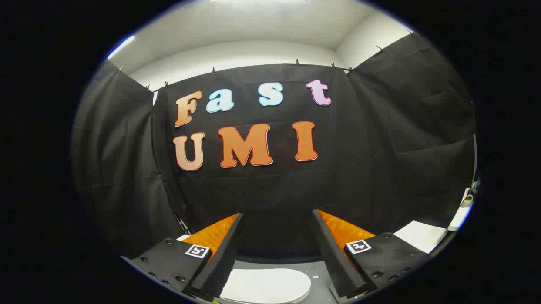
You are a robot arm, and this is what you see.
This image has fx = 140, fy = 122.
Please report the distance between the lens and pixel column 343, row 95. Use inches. 41.8
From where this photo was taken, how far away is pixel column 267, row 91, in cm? 106.9
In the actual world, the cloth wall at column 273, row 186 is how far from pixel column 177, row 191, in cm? 90.5
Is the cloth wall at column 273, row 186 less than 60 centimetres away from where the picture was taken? Nope
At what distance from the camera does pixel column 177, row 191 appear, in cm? 104.3
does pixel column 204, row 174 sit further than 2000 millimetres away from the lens Nope
